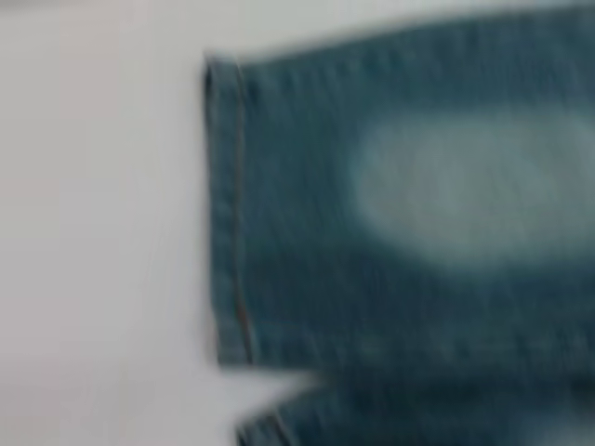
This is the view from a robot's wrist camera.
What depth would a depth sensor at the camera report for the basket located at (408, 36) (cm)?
basket not visible
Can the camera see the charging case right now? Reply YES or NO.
NO
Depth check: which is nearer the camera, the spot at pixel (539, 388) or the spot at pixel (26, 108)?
spot at pixel (539, 388)
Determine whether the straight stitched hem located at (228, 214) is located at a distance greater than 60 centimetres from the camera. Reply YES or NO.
NO
